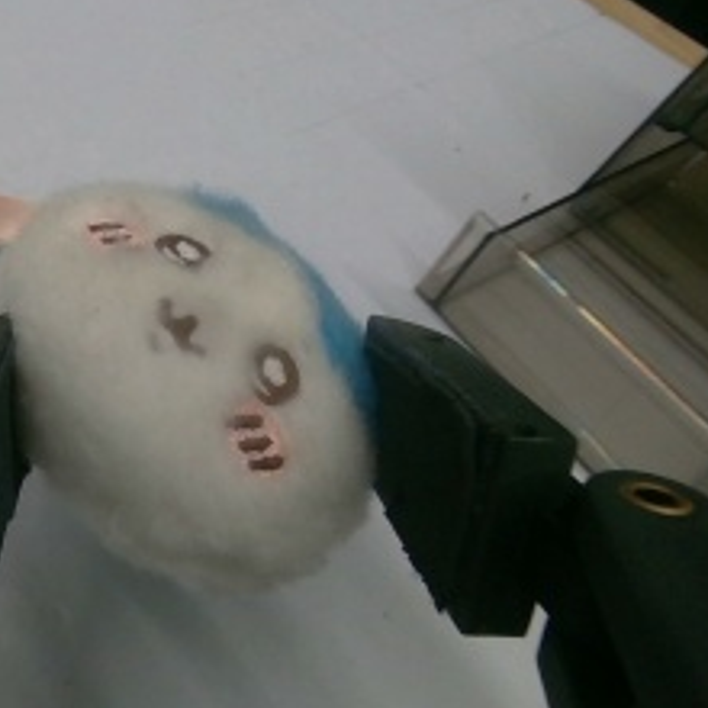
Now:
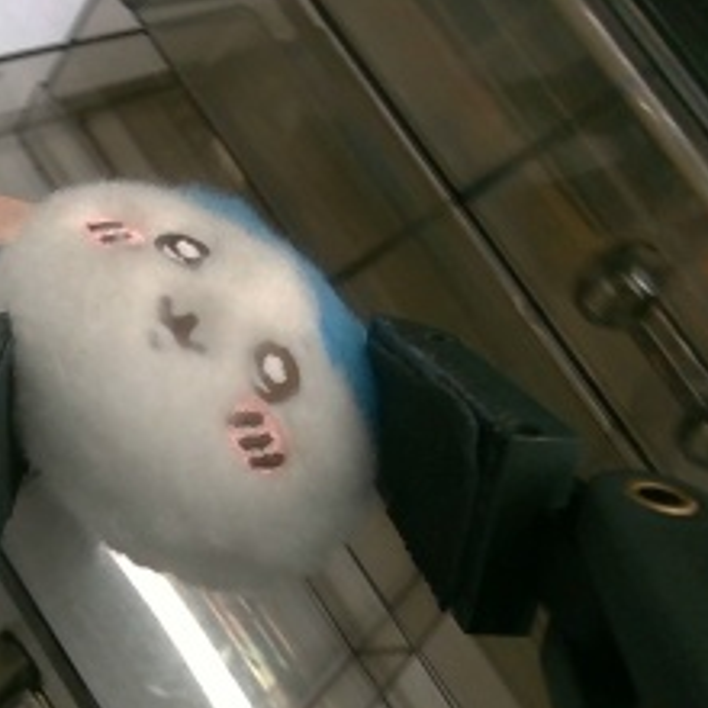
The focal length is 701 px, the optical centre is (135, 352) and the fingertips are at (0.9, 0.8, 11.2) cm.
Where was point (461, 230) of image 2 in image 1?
out of view
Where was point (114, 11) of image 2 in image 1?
[654, 135]
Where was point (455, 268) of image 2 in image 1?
out of view
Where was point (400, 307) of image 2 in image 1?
out of view
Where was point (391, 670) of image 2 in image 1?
out of view
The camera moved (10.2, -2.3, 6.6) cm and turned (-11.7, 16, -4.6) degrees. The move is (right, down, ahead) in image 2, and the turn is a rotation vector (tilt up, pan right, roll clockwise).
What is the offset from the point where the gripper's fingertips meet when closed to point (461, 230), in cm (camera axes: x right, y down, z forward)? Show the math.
Match in image 1: out of view, so can't triangulate
Depth ~ 12.0 cm
Right of the camera = (x - centre x) * depth / focal length = (461 - 135) * 12.0 / 701 = 5.6 cm
Down from the camera = (y - centre y) * depth / focal length = (230 - 352) * 12.0 / 701 = -2.1 cm
From the fingertips = (right, down, depth) - fingertips = (5.6, -2.1, 12.0) - (0.9, 0.8, 11.2) = (4.7, -2.9, 0.8) cm
Would closing now pinch that exact spot? no
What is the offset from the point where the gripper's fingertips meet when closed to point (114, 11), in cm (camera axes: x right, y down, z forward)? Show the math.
Match in image 1: (654, 135)
Lens distortion: small
Corrected for the turn = (654, 135) rotated by (11.7, -16, 4.6) degrees = (442, 46)
Disparity in x = 442 - 114 = 328 px
Pixels from centre = 442 - 135 = 307 px
Depth = (focal length * move right - pixels from centre * move ahead) / disparity = (701 * 10.2 - 307 * 6.6) / 328 = (7150.2 - 2026.2) / 328 = 5124 / 328 = 15.6 cm
Right of the camera = (x - centre x) * depth / focal length = (114 - 135) * 15.6 / 701 = -0.5 cm
Down from the camera = (y - centre y) * depth / focal length = (11 - 352) * 15.6 / 701 = -7.6 cm
From the fingertips = (right, down, depth) - fingertips = (-0.5, -7.6, 15.6) - (0.9, 0.8, 11.2) = (-1.4, -8.4, 4.4) cm
Would closing now pinch that exact spot? no
